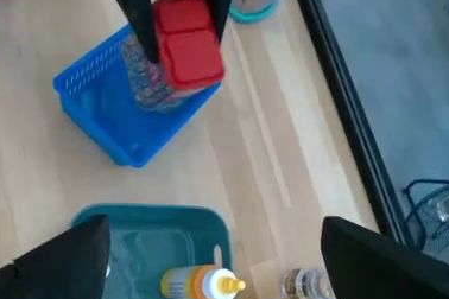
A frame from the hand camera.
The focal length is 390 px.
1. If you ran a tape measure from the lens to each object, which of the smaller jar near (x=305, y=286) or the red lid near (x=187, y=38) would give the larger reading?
The smaller jar
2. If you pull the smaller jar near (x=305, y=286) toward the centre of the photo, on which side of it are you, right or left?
Left
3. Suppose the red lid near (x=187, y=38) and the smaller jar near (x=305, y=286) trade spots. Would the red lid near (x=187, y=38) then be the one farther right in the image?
Yes
